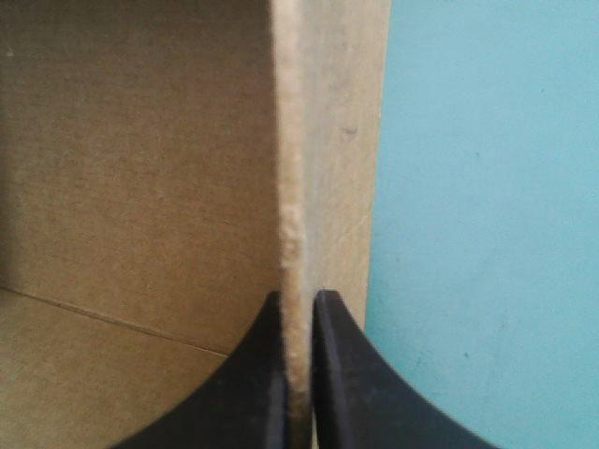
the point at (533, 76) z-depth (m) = 0.433
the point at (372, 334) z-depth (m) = 0.382
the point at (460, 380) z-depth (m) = 0.362
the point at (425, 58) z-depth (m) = 0.455
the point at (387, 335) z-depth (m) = 0.380
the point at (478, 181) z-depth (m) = 0.409
